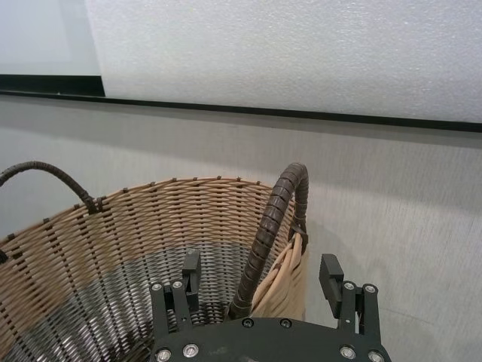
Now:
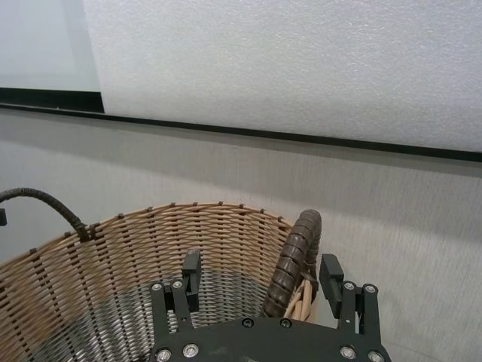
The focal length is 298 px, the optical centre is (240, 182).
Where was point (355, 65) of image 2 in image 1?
[343, 42]
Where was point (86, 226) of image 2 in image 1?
[94, 199]
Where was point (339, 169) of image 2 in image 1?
[330, 143]
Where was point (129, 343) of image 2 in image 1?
[136, 310]
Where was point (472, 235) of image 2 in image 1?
[453, 201]
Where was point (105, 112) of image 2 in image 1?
[105, 96]
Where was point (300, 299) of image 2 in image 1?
[291, 248]
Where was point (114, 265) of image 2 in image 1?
[120, 237]
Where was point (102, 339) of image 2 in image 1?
[111, 306]
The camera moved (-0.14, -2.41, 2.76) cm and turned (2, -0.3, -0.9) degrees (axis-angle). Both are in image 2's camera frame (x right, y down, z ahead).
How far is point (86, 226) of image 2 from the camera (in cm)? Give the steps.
In image 1: (94, 199)
Lens distortion: small
With the camera's turn undone = (94, 199) rotated by (-2, 0.3, 0.9) degrees = (95, 207)
Parallax in y = 207 − 226 = -19 px
Pixels from centre = 207 − 182 = 25 px
Depth = (focal length × move down − pixels from centre × move ahead) ÷ parallax = (298 × (-2.41) − 25 × 2.76) ÷ (-19) = (-718.18 − 69) ÷ (-19) = -787.18 ÷ (-19) = 41.4 cm
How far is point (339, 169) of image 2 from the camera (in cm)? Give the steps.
In image 1: (330, 143)
Lens distortion: small
With the camera's turn undone = (330, 143) rotated by (-2, 0.3, 0.9) degrees = (332, 155)
Parallax in y = 155 − 169 = -14 px
Pixels from centre = 155 − 182 = -27 px
Depth = (focal length × move down − pixels from centre × move ahead) ÷ parallax = (298 × (-2.41) − (-27) × 2.76) ÷ (-14) = (-718.18 − (-74.52)) ÷ (-14) = -643.66 ÷ (-14) = 46.0 cm
